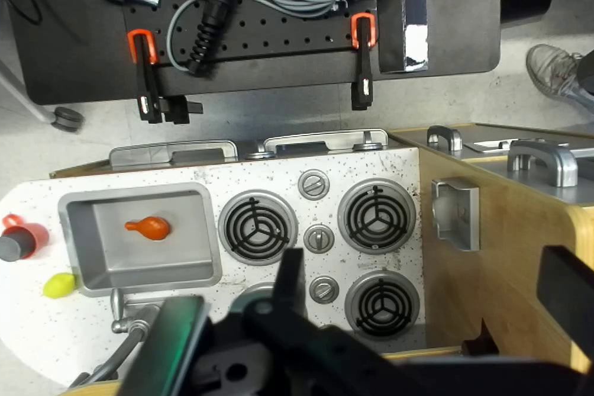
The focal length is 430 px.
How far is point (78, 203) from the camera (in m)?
0.743
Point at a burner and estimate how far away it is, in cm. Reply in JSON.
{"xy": [257, 218], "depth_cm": 72.1}
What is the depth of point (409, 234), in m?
0.758
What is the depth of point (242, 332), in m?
0.111
